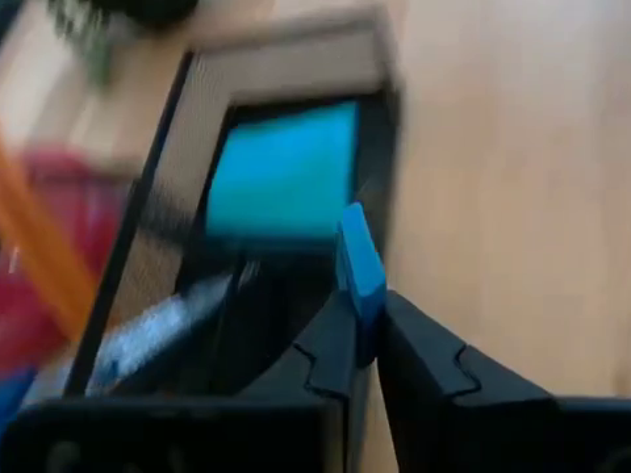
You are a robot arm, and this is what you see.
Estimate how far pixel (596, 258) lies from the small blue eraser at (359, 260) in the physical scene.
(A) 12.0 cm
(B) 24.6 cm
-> A
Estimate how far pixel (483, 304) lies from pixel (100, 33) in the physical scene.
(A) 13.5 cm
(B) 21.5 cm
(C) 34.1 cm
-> C
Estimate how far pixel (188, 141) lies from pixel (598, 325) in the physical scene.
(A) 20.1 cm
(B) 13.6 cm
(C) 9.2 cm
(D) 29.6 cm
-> A
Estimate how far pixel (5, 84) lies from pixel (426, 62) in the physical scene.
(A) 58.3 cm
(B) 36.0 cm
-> B
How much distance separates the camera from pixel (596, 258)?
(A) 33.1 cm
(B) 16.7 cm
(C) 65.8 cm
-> B
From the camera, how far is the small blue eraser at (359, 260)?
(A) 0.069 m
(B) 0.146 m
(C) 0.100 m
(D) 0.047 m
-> C
